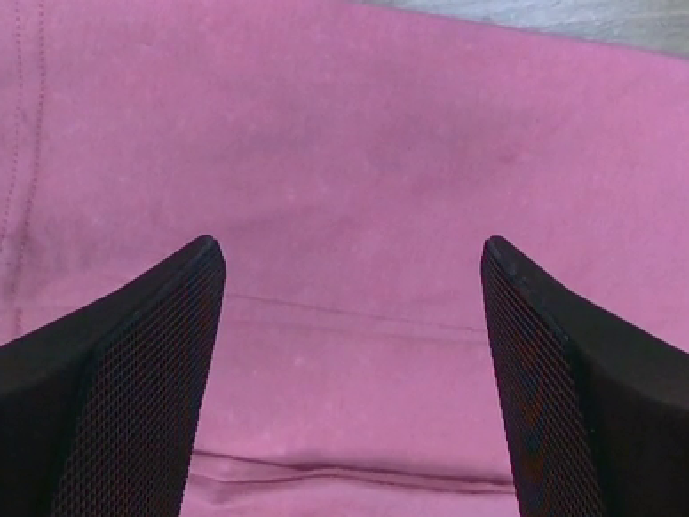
### Is the pink cloth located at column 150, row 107 on the gripper's right or left side?
Left.

